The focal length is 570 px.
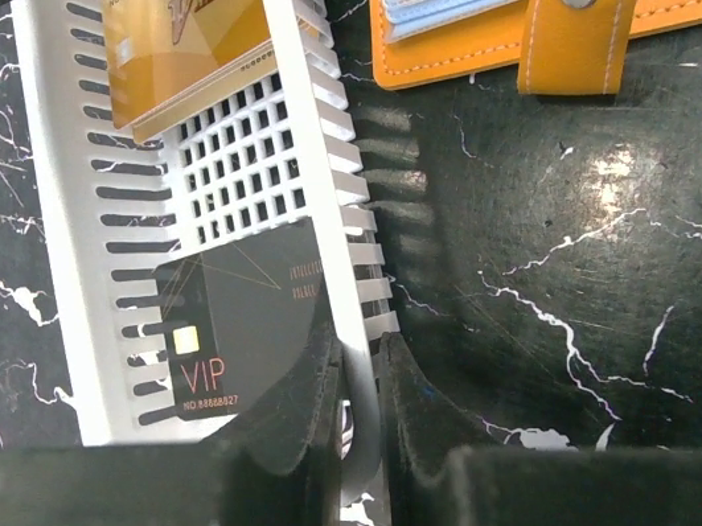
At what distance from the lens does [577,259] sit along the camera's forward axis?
0.447 feet

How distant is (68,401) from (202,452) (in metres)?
0.271

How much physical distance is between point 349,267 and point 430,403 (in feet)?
0.154

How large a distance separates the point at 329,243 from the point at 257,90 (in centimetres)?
8.0

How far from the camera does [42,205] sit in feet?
0.613

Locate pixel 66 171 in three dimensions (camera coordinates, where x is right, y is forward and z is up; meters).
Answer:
(-0.092, 0.189, 0.030)

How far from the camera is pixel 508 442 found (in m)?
0.148

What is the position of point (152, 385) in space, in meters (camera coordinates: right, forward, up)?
(-0.068, 0.197, -0.042)

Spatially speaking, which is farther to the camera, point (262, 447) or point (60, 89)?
point (60, 89)

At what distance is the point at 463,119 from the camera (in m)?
0.152

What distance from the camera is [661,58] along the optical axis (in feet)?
0.409

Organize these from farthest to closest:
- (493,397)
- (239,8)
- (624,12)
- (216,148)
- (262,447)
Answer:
(216,148) → (239,8) → (493,397) → (624,12) → (262,447)

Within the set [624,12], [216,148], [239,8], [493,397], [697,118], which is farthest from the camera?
[216,148]

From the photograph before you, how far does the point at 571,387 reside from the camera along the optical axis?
0.138 m

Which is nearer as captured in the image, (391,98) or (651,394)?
(651,394)

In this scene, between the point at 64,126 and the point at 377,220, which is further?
the point at 64,126

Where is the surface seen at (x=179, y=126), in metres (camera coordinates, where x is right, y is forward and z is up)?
(-0.061, 0.206, 0.048)

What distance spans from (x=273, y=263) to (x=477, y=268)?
6.5 cm

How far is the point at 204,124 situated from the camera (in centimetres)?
19.9

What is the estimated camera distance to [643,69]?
0.127m

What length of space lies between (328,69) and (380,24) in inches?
0.75

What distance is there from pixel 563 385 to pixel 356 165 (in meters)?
0.081

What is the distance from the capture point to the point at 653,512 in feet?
0.098
